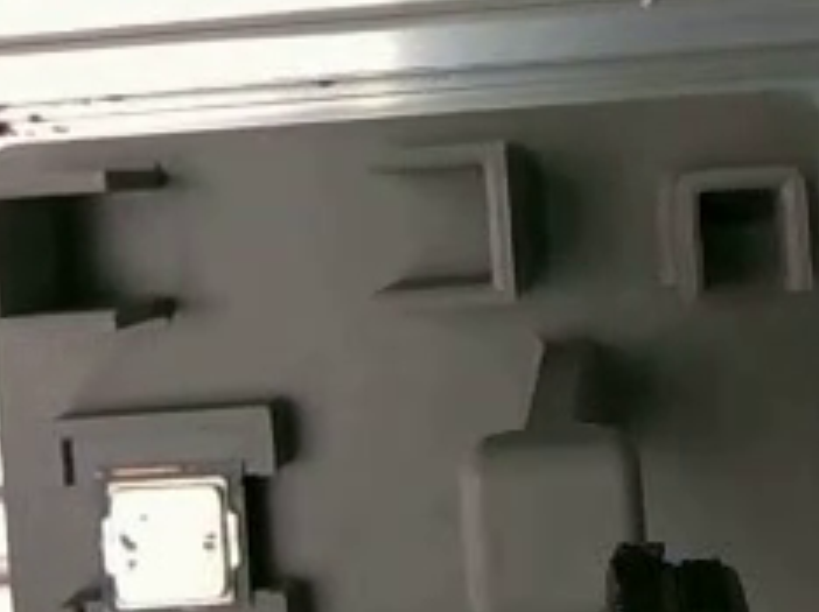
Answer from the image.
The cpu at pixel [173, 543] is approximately 0.035 m in width.
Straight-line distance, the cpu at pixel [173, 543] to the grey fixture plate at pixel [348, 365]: 0.062 m.
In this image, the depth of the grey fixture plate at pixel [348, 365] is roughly 0.362 m.
